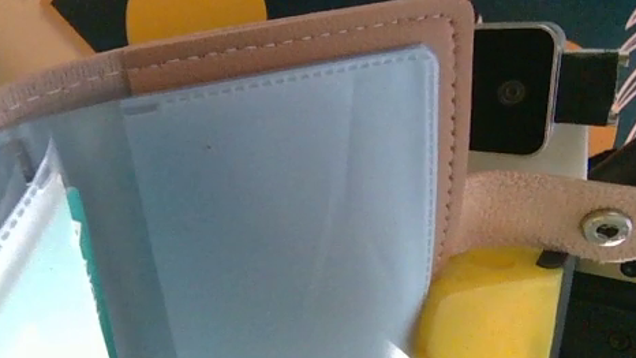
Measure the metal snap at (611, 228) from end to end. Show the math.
Physical size ≈ 1.1 cm
Edges: (582, 228), (631, 228)
Size in the image = 631 − 582 = 49 px
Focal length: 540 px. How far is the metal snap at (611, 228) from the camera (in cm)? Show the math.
Distance from the camera = focal length × physical size / size in the image = 540 × 1.1 / 49 = 12.1 cm
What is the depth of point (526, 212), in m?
0.122
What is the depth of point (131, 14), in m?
0.669
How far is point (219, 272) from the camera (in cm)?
9.4
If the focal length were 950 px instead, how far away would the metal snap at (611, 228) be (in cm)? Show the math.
Distance from the camera = focal length × physical size / size in the image = 950 × 1.1 / 49 = 21.3 cm
